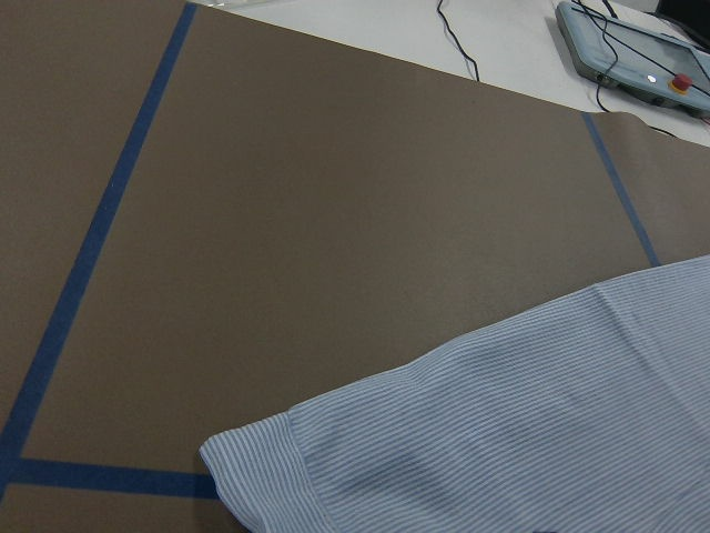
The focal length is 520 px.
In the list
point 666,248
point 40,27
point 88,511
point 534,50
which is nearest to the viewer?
point 88,511

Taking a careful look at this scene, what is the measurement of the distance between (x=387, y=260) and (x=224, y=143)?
13.8 cm

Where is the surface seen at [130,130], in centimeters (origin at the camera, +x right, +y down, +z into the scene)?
(-14.7, -9.1, 33.6)

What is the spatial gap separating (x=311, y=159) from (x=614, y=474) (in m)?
0.274

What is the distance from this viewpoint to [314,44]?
0.465 metres

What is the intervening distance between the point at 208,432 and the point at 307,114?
0.256 metres

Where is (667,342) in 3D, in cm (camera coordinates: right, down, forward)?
(21.8, 5.1, 36.0)

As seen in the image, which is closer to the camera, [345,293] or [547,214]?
[345,293]

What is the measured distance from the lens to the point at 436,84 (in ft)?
1.590

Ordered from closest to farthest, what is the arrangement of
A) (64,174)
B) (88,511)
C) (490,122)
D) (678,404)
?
(88,511)
(64,174)
(678,404)
(490,122)

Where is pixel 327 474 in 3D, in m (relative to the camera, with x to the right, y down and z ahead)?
(-0.013, 0.094, 0.237)

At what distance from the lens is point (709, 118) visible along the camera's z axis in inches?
35.07

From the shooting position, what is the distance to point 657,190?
48.7cm

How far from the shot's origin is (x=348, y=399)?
26.4cm

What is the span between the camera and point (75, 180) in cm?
30.0

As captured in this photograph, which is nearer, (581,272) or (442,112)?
(581,272)

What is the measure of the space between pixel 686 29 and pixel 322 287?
127.3 centimetres

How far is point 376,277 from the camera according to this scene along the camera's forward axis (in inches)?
12.69

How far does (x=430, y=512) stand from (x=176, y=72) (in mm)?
342

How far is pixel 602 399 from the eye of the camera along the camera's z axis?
31.3 cm

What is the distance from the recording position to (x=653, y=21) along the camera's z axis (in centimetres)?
112.4

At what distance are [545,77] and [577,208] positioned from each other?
470mm
